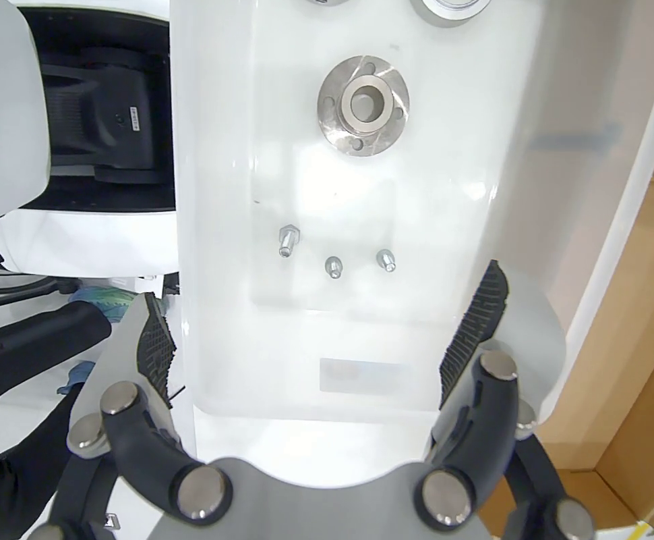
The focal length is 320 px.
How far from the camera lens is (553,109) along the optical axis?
0.574 ft

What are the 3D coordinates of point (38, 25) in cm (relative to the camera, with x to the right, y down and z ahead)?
(-43.6, -36.9, 45.3)

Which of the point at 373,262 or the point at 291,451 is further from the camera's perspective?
the point at 291,451

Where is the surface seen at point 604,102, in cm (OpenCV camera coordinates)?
(13.0, -7.8, 14.2)

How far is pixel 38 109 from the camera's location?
0.228 meters

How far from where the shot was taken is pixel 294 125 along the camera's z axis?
0.676 ft

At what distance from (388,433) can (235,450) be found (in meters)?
0.149

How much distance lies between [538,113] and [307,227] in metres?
0.162

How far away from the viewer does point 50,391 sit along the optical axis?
103.6 centimetres

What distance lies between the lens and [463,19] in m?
0.176

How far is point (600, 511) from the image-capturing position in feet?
0.948

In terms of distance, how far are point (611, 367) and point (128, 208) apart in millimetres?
700

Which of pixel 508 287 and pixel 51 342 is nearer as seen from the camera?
pixel 508 287

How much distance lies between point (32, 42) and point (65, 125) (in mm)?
396

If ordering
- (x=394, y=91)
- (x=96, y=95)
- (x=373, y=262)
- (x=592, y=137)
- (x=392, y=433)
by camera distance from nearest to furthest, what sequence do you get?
(x=592, y=137) → (x=394, y=91) → (x=373, y=262) → (x=392, y=433) → (x=96, y=95)

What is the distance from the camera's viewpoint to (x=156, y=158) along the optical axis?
0.614 metres

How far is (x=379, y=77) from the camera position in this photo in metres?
0.177

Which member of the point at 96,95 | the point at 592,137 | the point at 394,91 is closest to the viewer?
the point at 592,137

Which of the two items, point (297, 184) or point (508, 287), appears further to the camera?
point (297, 184)

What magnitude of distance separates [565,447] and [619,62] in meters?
0.354

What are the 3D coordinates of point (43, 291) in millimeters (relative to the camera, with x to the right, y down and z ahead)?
(-766, 59, 848)

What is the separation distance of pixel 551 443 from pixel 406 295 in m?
0.243

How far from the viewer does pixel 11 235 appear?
0.555m
